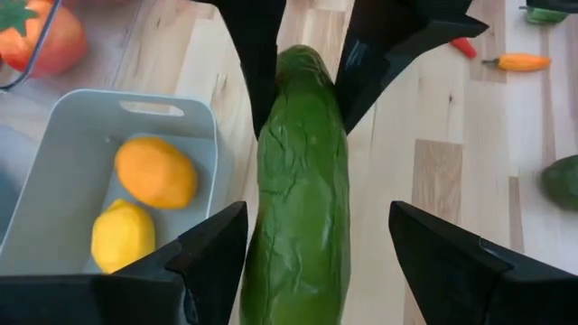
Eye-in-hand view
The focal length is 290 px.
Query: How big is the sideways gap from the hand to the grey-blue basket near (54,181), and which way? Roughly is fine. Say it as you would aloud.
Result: Left by twenty-one centimetres
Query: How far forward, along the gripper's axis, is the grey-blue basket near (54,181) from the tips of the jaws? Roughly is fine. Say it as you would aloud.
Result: Twelve centimetres
